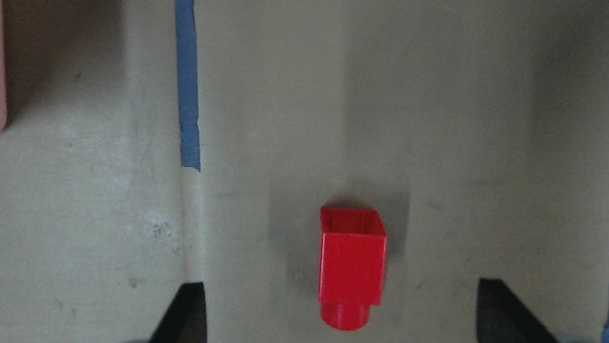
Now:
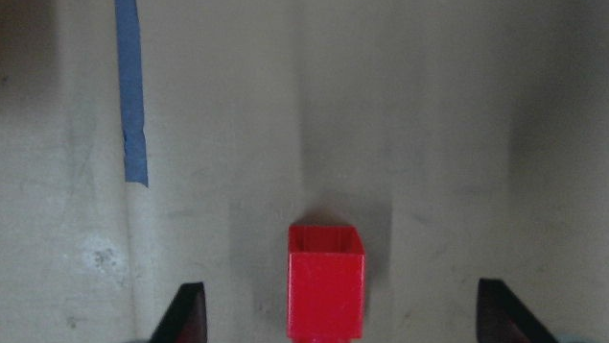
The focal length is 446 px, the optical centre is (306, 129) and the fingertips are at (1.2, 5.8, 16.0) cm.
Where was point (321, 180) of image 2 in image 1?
[350, 169]
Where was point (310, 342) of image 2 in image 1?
[336, 307]
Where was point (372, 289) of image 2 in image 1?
[389, 264]
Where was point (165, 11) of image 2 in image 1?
[219, 20]
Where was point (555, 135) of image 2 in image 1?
[558, 137]
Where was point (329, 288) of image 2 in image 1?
[355, 263]
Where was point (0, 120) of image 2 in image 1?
[74, 111]
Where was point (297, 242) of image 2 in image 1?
[327, 222]
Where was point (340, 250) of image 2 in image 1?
[364, 231]
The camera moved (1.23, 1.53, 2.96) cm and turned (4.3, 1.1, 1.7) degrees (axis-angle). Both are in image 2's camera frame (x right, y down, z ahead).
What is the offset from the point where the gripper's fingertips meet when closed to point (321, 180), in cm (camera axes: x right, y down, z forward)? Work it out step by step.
Match in image 1: (350, 169)
Lens distortion: small
With the camera's turn undone = (350, 169) rotated by (-4.3, -1.1, -1.7) degrees = (343, 202)
Shift in x = 343 - 321 = 22 px
Pixels from centre = 343 - 306 = 37 px
Depth = (focal length * move right - pixels from centre * move ahead) / shift = (446 * 1.23 - 37 * 2.96) / 22 = (548.58 - 109.52) / 22 = 439.06 / 22 = 20.0 cm
Right of the camera = (x - centre x) * depth / focal length = (321 - 306) * 20.0 / 446 = 0.7 cm
Down from the camera = (y - centre y) * depth / focal length = (180 - 129) * 20.0 / 446 = 2.3 cm
Offset = (right, down, depth) - fingertips = (0.7, 2.3, 20.0) - (1.2, 5.8, 16.0) = (-0.5, -3.5, 4.0) cm
Between the fingers? no
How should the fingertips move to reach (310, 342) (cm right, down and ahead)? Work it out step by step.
Match in image 1: (336, 307)
Lens distortion: small
With the camera's turn undone = (336, 307) rotated by (-4.3, -1.1, -1.7) degrees = (334, 346)
Shift in x = 334 - 310 = 24 px
Pixels from centre = 334 - 306 = 28 px
Depth = (focal length * move right - pixels from centre * move ahead) / shift = (446 * 1.23 - 28 * 2.96) / 24 = (548.58 - 82.88) / 24 = 465.7 / 24 = 19.4 cm
Right of the camera = (x - centre x) * depth / focal length = (310 - 306) * 19.4 / 446 = 0.2 cm
Down from the camera = (y - centre y) * depth / focal length = (342 - 129) * 19.4 / 446 = 9.3 cm
Offset = (right, down, depth) - fingertips = (0.2, 9.3, 19.4) - (1.2, 5.8, 16.0) = (-1.0, 3.5, 3.4) cm
Between the fingers? no
